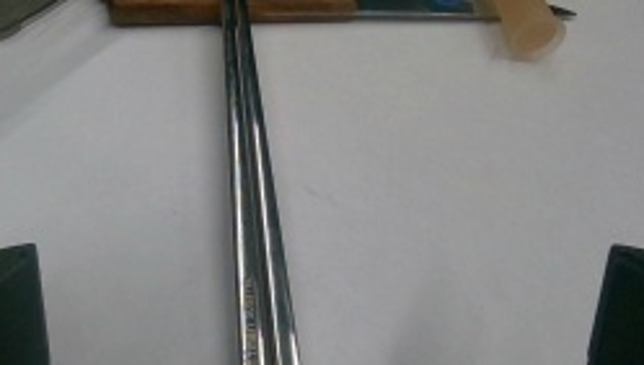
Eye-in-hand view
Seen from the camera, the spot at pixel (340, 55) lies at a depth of 23 cm.
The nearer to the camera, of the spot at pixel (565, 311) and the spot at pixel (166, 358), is the spot at pixel (166, 358).
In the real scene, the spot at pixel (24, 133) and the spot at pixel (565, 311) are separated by 17 cm, point to point.
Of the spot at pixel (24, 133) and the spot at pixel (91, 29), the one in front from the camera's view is the spot at pixel (24, 133).
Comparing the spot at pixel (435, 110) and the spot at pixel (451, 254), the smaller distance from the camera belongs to the spot at pixel (451, 254).
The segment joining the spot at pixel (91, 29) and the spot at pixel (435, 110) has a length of 13 cm.
